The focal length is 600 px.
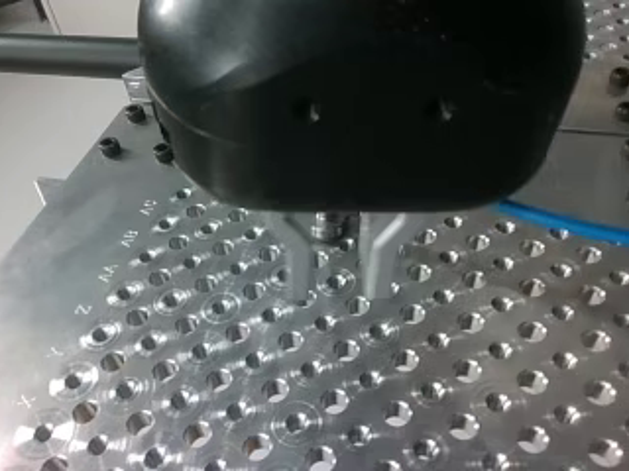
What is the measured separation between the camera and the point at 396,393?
19.5cm

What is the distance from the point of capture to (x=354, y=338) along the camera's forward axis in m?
0.212

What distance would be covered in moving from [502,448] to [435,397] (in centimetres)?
2.4

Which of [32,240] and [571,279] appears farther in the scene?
[32,240]

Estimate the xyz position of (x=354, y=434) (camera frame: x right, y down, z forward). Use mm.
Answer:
(12, 62, 185)

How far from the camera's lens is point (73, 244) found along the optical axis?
257mm

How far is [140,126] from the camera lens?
31.9 centimetres

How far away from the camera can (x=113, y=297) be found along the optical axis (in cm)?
23.3

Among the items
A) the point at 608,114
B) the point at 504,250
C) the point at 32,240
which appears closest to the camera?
the point at 504,250

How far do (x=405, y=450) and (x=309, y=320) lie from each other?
0.191 feet

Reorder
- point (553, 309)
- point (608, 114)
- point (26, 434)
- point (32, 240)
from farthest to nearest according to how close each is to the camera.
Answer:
point (608, 114) → point (32, 240) → point (553, 309) → point (26, 434)

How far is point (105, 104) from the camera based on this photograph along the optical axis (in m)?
1.627

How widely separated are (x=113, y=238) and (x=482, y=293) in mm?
155

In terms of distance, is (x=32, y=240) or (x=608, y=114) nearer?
(x=32, y=240)

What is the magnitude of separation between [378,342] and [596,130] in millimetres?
158

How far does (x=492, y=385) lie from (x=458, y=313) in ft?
0.100

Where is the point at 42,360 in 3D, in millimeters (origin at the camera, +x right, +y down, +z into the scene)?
(-99, 45, 214)

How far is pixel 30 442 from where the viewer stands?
19.1cm

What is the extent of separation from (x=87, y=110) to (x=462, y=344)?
63.00 inches

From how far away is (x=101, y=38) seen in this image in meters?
0.449

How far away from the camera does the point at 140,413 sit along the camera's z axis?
195 millimetres

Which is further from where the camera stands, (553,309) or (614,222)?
(614,222)

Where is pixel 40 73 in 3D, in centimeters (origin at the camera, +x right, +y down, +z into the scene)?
(-21.4, -12.7, 46.4)
